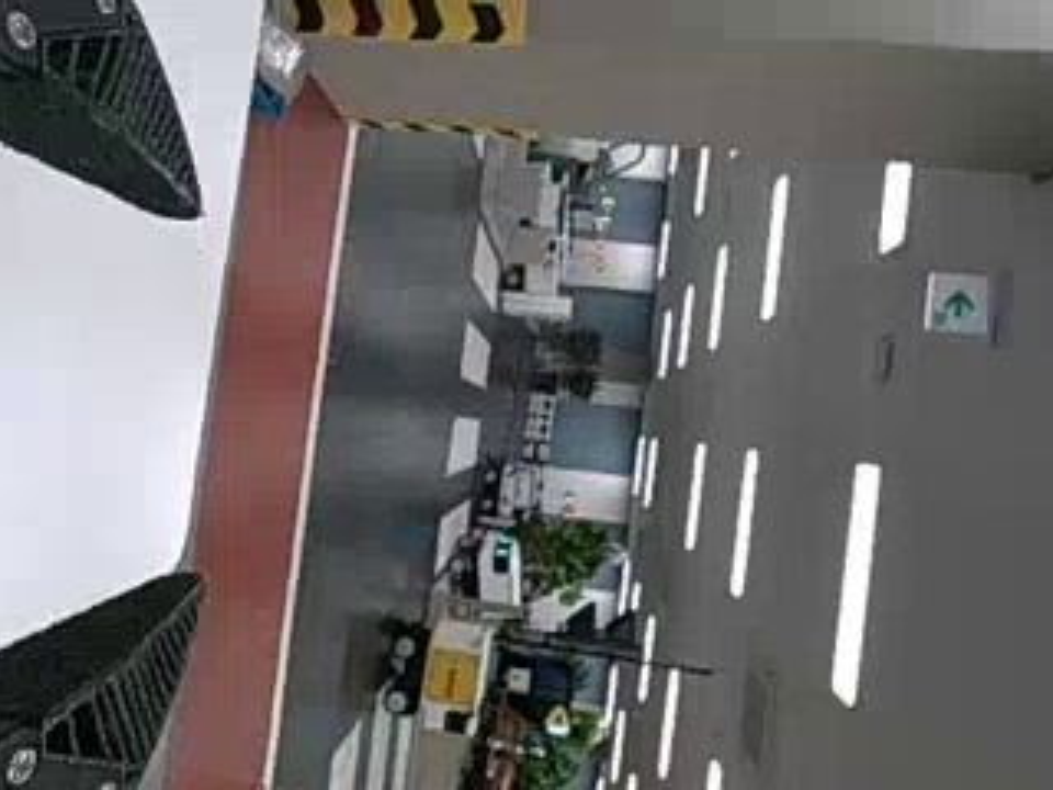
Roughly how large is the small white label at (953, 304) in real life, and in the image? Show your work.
True size ≈ 22.7 cm
Edges: (926, 304), (988, 304)
Size in the image = 988 − 926 = 62 px
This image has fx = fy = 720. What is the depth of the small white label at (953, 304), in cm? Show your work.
Distance = focal length × true size ÷ size in the image = 720 × 22.7 ÷ 62 = 263.6 cm
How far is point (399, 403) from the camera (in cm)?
463.8
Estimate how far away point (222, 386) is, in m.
2.31
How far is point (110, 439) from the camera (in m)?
0.43
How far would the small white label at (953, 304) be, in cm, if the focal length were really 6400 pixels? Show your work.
Distance = focal length × true size ÷ size in the image = 6400 × 22.7 ÷ 62 = 2343.2 cm
